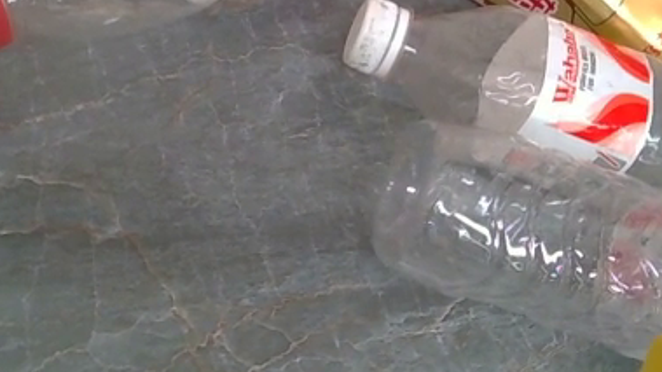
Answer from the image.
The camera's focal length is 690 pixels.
1. Using pixel coordinates with the origin at the top-left corner, does the white-capped bottle at pixel (503, 68) have a smaller x value than the white cap at pixel (379, 25)?
no
2. Is it false or true that the white cap at pixel (379, 25) lies on the side of the white-capped bottle at pixel (503, 68) opposite the left?
false
